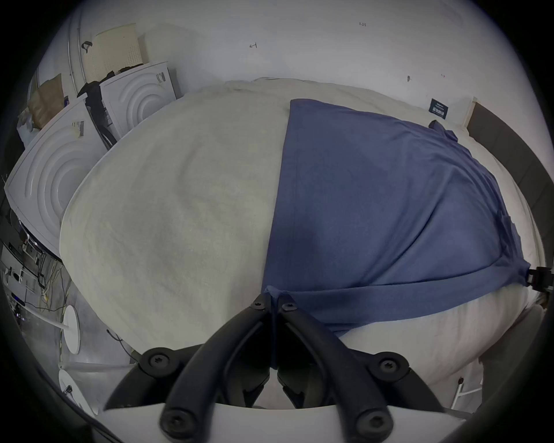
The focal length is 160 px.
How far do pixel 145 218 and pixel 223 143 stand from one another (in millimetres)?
163

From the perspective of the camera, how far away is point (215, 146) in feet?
0.778

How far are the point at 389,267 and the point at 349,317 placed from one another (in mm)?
56

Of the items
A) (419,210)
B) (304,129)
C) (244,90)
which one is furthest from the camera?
(244,90)

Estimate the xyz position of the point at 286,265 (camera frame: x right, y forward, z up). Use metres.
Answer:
(0.007, 0.125, -0.035)

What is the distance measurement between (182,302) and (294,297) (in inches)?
3.57

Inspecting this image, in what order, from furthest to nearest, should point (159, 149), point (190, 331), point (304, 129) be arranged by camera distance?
point (159, 149) > point (304, 129) > point (190, 331)

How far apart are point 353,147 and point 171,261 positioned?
0.271m

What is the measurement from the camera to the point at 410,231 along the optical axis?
0.133 metres

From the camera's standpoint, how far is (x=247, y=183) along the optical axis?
0.590 ft

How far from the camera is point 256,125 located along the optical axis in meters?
0.271

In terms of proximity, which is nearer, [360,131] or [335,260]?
[335,260]

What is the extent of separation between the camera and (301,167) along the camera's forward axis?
0.189 metres

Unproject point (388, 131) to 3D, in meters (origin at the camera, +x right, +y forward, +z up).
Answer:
(0.225, 0.251, 0.184)

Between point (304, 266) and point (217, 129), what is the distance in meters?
0.295

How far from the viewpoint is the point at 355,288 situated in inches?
4.34

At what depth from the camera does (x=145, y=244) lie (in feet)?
0.466

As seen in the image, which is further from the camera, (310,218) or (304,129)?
(304,129)

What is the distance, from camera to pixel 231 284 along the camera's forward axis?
4.70 inches

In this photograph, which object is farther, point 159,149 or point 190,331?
point 159,149

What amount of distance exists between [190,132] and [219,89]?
563 millimetres

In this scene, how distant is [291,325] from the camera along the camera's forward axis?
0.229ft

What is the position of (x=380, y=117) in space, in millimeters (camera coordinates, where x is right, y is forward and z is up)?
(247, 291, 250)
